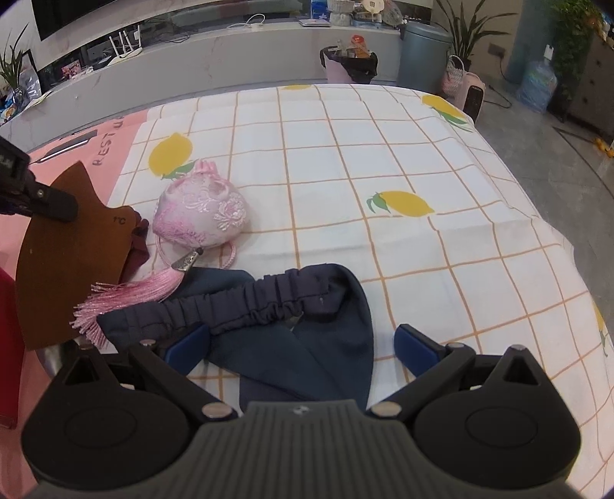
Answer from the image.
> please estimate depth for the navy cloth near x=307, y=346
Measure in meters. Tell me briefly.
Around 0.138 m.
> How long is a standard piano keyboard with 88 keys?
It is roughly 1.2 metres long.
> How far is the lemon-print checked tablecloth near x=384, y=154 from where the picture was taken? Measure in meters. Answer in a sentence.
I'd estimate 0.234 m.
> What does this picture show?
A black gripper is over a table with a lemon-print checked cloth, where a dark navy fabric item, a pink pouch with a tassel and a brown item are lying.
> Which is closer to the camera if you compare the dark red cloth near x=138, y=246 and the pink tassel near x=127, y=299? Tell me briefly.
Looks like the pink tassel.
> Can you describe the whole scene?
A table covered with a white checked cloth printed with lemons holds a folded navy fabric item, a small pink pouch with a tassel, and a brown item at the left. The black fingers of a gripper reach in from the bottom edge. Behind the table are a light-coloured ledge with various things on it, some green plants, a bin and a large blue water bottle on a grey floor.
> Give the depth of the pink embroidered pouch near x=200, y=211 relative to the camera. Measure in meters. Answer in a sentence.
It's about 0.157 m away.
